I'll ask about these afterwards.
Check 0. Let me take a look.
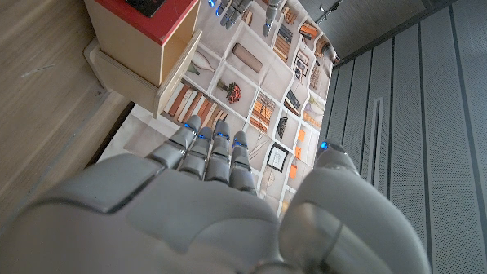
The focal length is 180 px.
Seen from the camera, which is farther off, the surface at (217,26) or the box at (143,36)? surface at (217,26)
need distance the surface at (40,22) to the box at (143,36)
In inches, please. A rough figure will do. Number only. 3
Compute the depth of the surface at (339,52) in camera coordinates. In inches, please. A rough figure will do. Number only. 93
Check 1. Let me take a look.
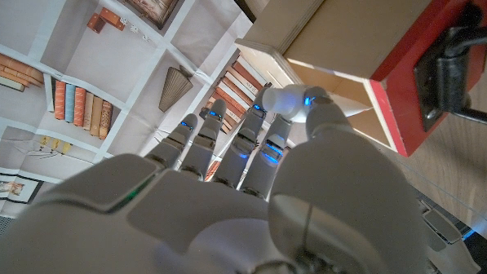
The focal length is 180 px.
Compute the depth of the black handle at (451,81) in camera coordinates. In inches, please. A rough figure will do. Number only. 5
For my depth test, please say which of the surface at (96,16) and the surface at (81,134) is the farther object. surface at (81,134)
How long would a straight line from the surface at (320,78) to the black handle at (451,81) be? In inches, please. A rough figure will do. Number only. 5
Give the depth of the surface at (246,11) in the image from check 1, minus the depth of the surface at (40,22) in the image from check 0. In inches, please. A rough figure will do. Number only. 12
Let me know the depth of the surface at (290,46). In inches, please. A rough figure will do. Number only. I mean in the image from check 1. 7
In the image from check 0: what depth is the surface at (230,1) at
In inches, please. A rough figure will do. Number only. 18
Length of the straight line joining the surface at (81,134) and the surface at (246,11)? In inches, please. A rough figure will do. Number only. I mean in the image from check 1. 22
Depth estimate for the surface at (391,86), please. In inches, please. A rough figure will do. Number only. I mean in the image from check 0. 64
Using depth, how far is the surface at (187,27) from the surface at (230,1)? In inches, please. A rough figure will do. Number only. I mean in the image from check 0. 8
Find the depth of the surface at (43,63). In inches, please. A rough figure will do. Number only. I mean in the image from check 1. 16
